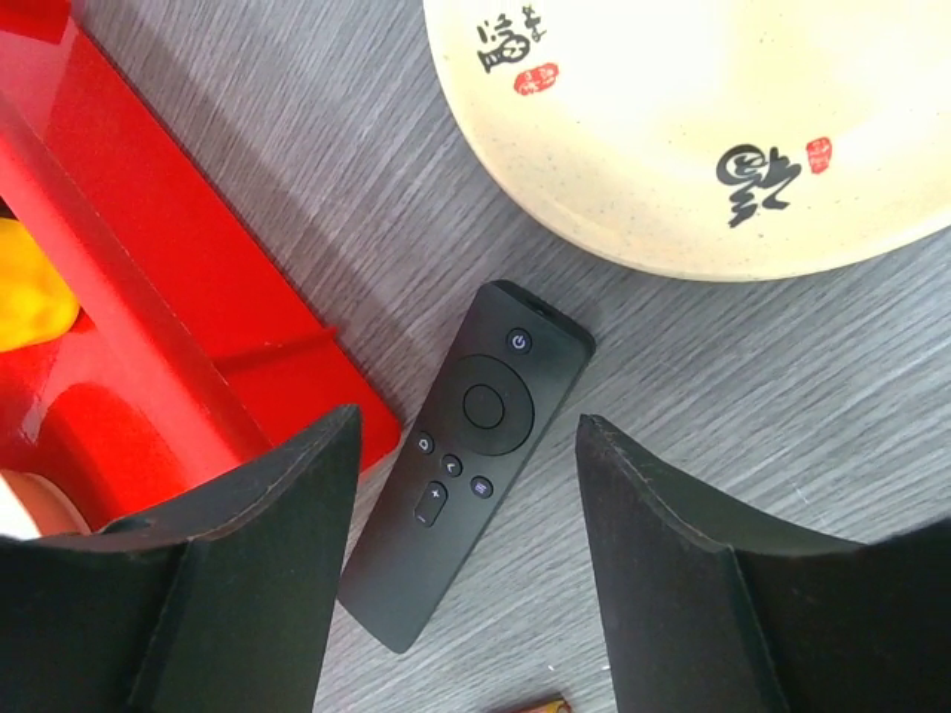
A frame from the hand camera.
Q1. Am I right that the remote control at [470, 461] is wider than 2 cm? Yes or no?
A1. yes

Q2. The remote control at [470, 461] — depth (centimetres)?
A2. approximately 18.5 cm

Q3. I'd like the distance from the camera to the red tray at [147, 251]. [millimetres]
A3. approximately 176 mm

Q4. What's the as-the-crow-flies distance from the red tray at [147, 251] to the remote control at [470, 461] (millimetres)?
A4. approximately 118 mm

